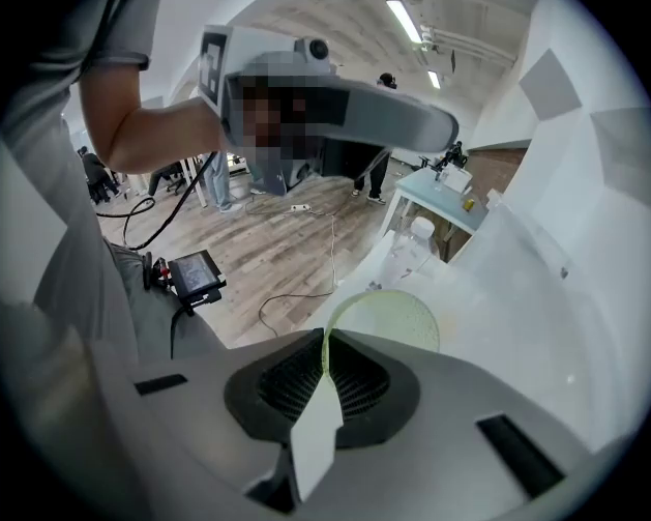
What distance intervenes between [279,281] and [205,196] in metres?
2.08

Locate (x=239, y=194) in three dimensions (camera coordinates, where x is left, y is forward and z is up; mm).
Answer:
(1307, 2106, 1005)

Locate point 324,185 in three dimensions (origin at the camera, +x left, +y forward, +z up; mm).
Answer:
(19, 2499, 1262)

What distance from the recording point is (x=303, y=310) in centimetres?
109.0

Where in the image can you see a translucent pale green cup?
[395,320]

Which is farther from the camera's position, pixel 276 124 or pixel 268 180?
pixel 268 180

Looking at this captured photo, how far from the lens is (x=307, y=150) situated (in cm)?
10.5

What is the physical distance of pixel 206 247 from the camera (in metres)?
1.37

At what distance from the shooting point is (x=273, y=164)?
0.11 metres

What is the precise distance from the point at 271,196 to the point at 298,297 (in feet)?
5.40

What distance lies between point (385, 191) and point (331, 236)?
1.79 meters

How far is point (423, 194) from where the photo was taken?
920 mm

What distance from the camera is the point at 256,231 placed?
1587 mm

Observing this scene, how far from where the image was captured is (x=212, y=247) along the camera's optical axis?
1.38 m

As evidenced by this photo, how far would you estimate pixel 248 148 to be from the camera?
0.09 meters

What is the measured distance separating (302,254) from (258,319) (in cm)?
68.9

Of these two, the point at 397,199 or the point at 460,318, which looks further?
the point at 397,199

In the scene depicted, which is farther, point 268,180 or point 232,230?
point 232,230
